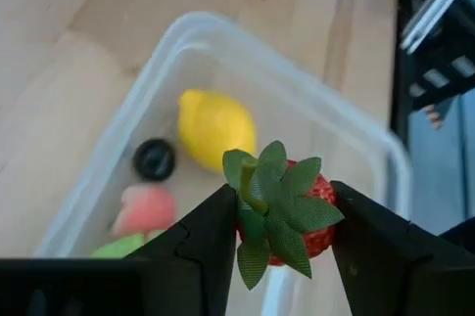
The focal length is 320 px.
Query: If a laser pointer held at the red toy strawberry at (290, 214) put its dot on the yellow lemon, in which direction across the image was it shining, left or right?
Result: left
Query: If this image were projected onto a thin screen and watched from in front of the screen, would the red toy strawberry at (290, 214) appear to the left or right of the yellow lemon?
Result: right
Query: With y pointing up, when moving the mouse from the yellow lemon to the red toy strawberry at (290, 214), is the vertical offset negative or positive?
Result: negative
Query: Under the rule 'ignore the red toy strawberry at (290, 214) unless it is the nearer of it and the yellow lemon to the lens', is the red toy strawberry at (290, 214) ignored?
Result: no
